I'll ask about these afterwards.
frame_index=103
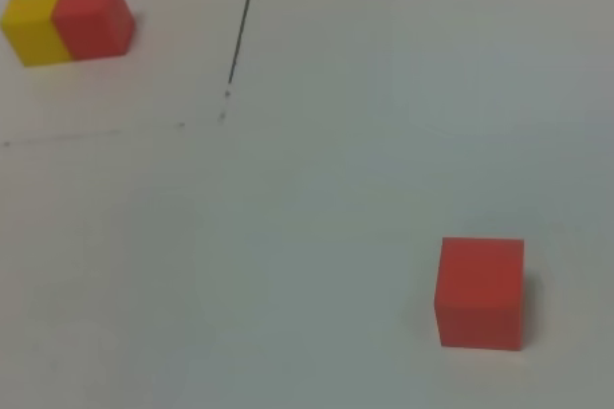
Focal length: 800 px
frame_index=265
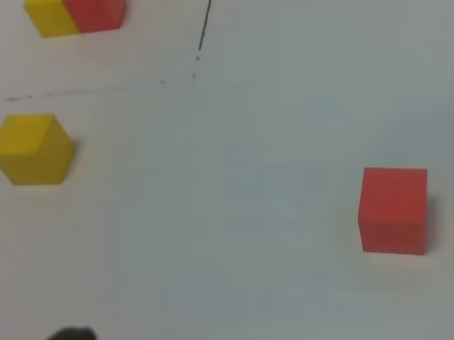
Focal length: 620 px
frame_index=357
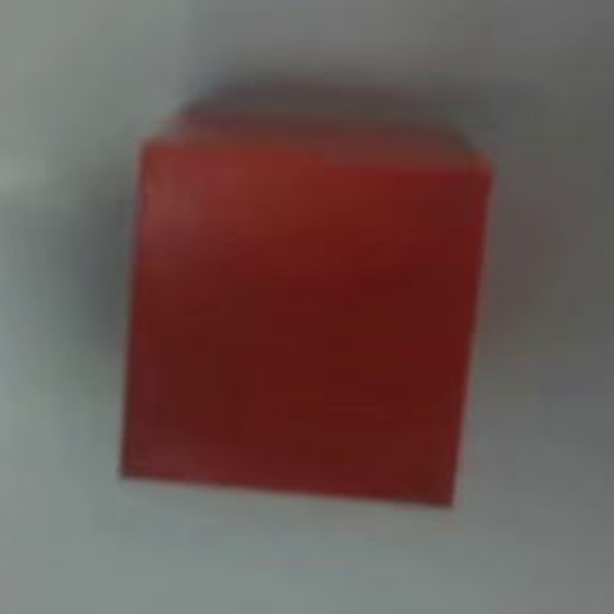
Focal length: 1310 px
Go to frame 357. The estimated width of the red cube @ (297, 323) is 4.0 cm.
